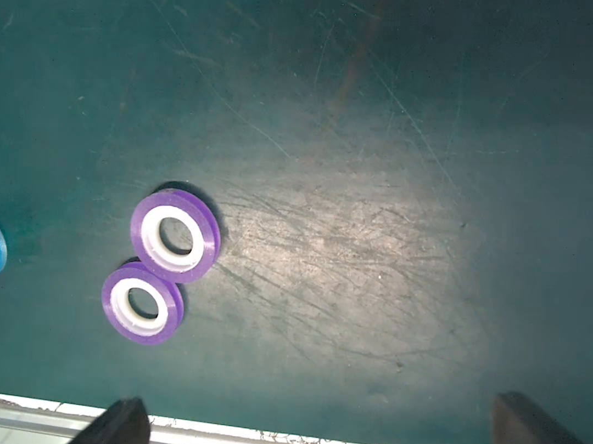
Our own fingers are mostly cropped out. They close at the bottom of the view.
Prompt: How far must you still advance to be level with the purple tape roll located at (x=150, y=331)? (in millimeters) A rough figure will do.
Response: approximately 124 mm

Prompt: The purple tape roll located at (x=150, y=331) right of the gripper?
Response: no

